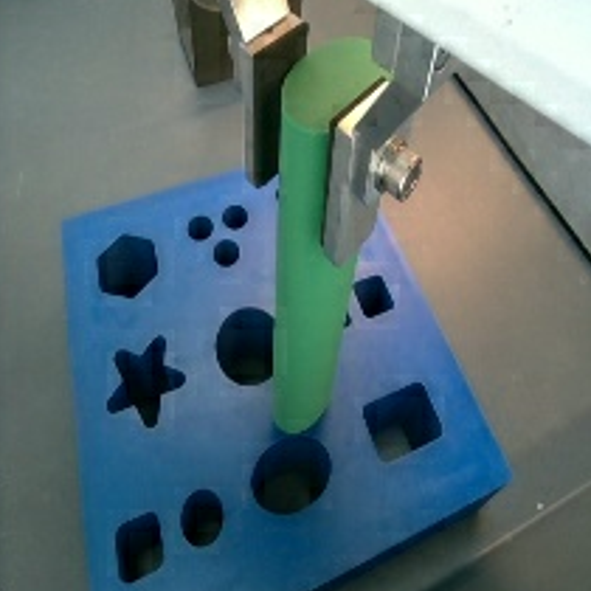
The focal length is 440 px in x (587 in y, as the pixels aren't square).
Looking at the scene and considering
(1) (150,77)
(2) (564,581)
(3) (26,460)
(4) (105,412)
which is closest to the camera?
(2) (564,581)

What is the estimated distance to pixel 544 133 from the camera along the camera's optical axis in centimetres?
43.6

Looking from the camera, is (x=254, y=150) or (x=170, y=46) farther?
(x=170, y=46)

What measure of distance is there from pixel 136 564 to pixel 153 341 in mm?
98

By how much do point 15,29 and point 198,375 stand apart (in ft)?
1.449

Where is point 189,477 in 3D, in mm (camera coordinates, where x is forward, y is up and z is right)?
(240, -75, -58)

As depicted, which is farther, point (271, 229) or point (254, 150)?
point (271, 229)

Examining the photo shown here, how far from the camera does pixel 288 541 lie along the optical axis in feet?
0.755

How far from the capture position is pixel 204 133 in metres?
0.437

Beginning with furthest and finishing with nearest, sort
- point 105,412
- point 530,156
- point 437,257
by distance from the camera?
point 530,156 → point 437,257 → point 105,412

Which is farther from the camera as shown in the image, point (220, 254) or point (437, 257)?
point (437, 257)

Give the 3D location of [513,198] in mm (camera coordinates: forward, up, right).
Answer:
(427, 70, 209)

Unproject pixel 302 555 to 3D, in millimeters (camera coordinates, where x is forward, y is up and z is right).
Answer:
(228, -101, 3)

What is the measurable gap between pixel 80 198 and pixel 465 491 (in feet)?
1.157

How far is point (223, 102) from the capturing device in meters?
0.460

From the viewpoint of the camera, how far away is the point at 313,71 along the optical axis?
5.36 inches

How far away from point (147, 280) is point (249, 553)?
0.577 ft

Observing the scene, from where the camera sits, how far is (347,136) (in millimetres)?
111

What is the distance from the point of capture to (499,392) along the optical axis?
335 mm

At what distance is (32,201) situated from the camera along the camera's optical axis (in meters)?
0.382

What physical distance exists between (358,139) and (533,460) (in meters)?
0.277

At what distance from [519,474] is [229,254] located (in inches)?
9.17

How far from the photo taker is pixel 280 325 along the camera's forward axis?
194 millimetres
